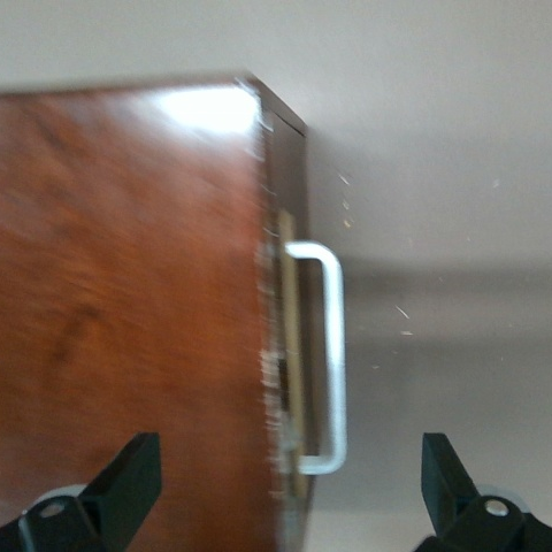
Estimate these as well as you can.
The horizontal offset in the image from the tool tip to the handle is 1.0 centimeters right.
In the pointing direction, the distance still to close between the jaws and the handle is 14.5 centimeters.
